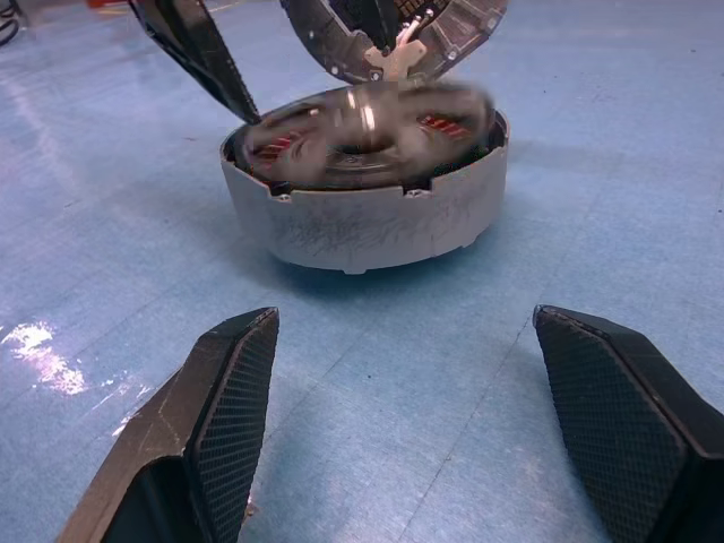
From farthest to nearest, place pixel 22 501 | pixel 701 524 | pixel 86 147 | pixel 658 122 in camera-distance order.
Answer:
pixel 86 147
pixel 658 122
pixel 22 501
pixel 701 524

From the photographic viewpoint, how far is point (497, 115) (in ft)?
0.489

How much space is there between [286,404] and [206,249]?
0.084 m

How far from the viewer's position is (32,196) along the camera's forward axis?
233 mm

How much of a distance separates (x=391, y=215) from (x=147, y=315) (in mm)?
89

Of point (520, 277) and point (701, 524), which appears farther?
point (520, 277)

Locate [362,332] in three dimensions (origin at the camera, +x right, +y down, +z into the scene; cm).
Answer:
(0.2, 1.7, 13.0)

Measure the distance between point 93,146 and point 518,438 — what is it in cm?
29.8

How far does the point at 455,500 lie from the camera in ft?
0.297

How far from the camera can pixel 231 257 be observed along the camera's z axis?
6.58 inches

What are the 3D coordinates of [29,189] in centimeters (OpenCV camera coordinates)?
(-18.0, -4.6, 24.1)

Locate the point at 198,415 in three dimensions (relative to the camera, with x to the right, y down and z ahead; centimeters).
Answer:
(-2.3, 2.1, 6.4)

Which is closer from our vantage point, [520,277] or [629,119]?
[520,277]

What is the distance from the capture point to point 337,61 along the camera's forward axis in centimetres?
18.6

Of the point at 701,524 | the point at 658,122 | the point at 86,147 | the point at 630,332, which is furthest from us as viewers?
the point at 86,147

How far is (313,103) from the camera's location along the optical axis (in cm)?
16.7

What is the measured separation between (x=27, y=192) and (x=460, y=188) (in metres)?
0.237

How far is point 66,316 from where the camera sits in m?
0.152

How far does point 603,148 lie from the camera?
20.0cm

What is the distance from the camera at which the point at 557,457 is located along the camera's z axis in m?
0.094

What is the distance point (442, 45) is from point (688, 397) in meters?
0.154

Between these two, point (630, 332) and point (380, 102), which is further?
point (380, 102)
